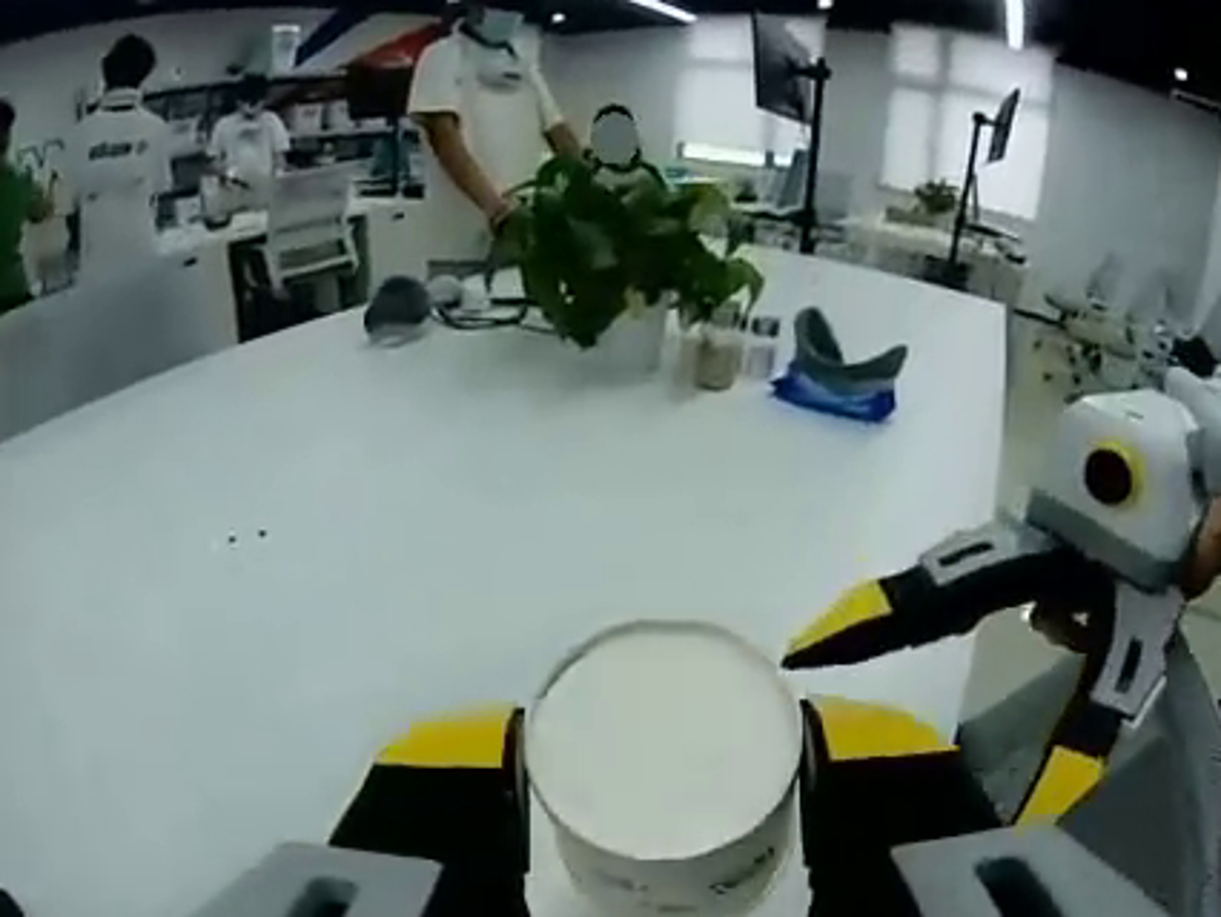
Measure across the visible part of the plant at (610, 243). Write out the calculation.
True size ≈ 31.4 cm
Edge pixels: (512, 266), (727, 216)
Size in the image = √((727 - 512)² + (266 - 216)²) = 221 px
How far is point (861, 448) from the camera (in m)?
0.747
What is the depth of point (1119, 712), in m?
0.150
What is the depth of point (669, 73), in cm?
543.3
